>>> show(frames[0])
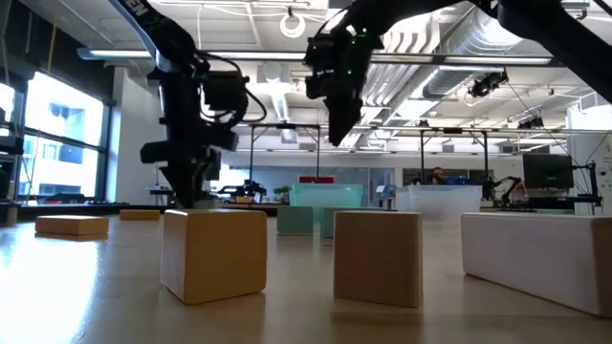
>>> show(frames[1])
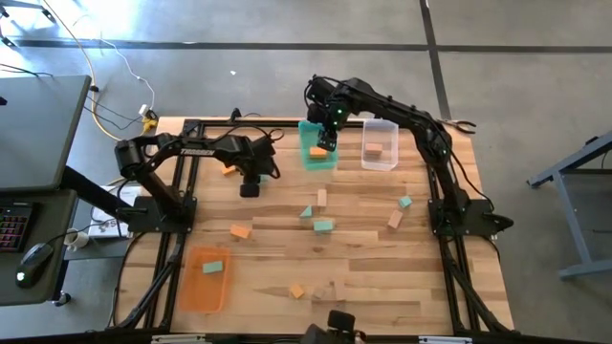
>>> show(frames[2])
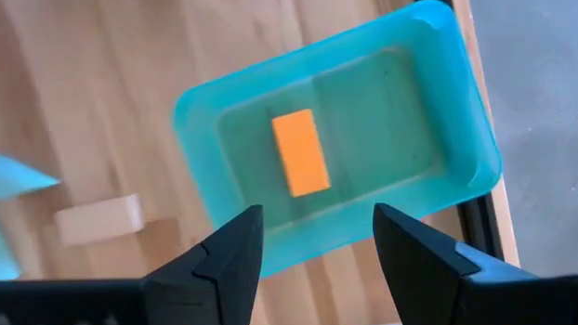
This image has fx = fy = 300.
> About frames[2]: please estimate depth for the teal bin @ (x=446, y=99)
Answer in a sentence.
I'd estimate 21.7 cm.
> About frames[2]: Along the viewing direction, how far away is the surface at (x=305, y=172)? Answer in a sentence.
It's roughly 22.2 cm from the lens.
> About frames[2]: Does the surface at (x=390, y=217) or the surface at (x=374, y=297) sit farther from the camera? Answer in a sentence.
It's the surface at (x=374, y=297).
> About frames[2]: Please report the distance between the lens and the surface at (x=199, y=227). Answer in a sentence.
I'd estimate 25.9 cm.
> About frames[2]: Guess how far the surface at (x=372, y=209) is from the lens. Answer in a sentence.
I'd estimate 24.1 cm.
